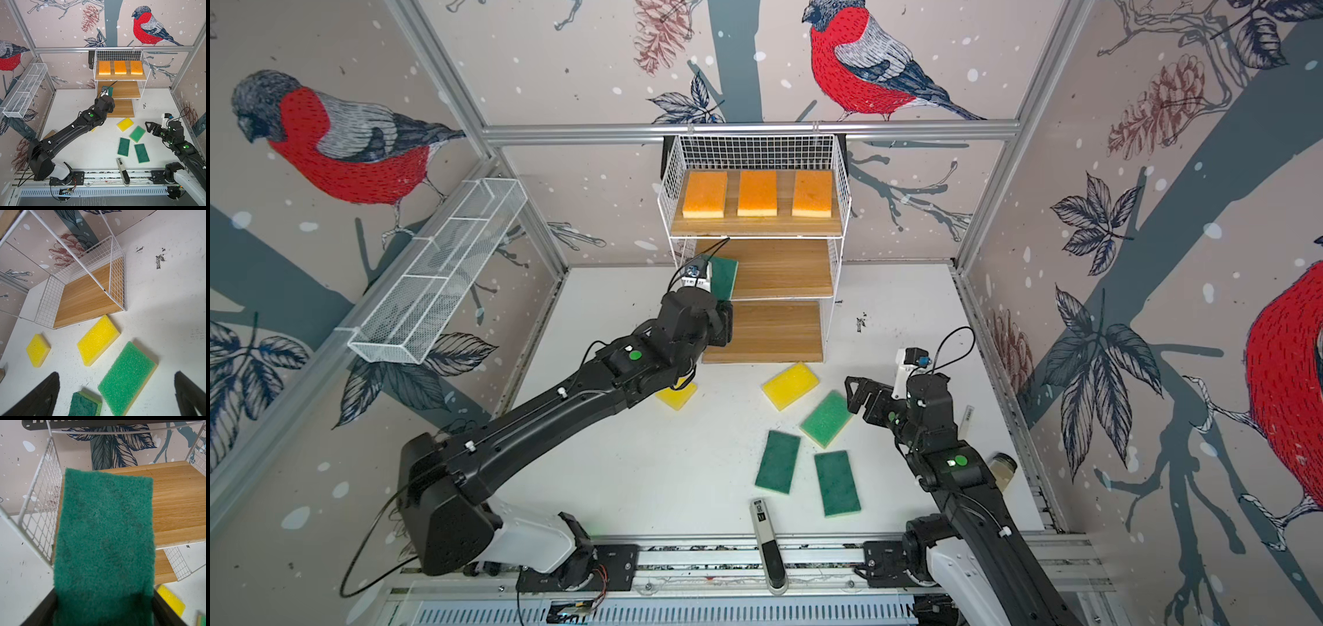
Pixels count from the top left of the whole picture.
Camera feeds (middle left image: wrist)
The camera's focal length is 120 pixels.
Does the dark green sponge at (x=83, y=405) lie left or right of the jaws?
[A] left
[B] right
A
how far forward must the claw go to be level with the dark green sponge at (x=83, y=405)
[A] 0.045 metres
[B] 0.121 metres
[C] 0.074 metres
C
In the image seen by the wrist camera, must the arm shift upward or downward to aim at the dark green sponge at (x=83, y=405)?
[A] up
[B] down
B
